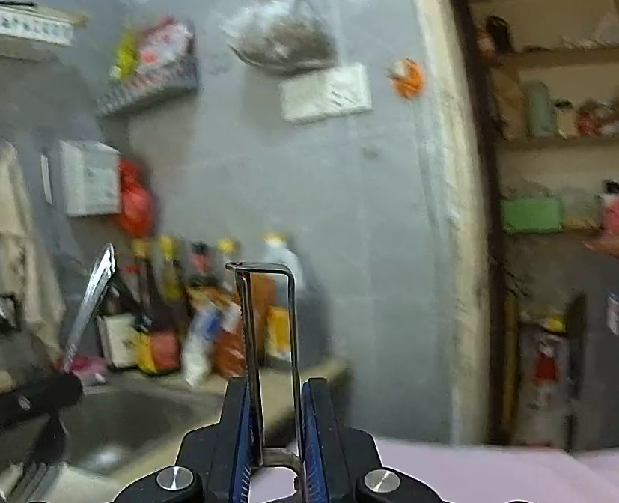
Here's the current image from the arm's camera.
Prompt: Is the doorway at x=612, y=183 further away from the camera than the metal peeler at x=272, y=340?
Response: Yes

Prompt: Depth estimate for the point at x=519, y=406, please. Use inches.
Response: It's about 64.4 inches away.

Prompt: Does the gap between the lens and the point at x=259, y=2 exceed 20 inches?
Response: Yes

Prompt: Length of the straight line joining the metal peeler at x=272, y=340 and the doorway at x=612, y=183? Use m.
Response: Straight line: 1.632 meters.

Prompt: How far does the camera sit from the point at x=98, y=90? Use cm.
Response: Close to 98.9 centimeters.

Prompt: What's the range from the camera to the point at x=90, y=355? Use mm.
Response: Roughly 926 millimeters.

